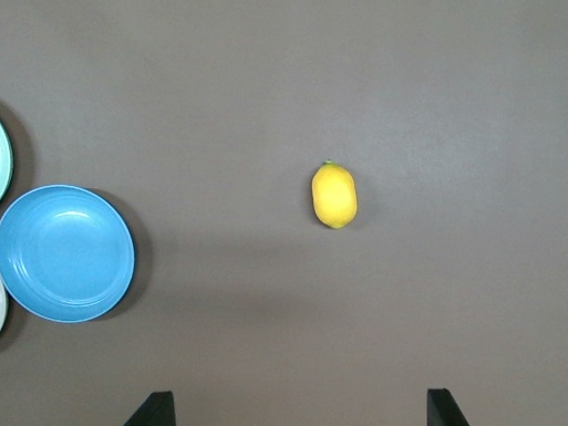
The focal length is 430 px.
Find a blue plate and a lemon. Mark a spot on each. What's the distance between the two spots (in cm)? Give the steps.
Blue plate: at (63, 246), depth ≈ 61.7 cm
Lemon: at (333, 183), depth ≈ 56.6 cm
Gap across the image ≈ 40.0 cm
Depth gap = 61.7 - 56.6 = 5.1 cm
Straight-line distance = √(gap across the image² + depth gap²) = √(40.0² + 5.1²) = 40.3 cm
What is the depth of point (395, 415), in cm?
65.8
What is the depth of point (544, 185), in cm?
61.3
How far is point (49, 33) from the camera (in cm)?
58.7
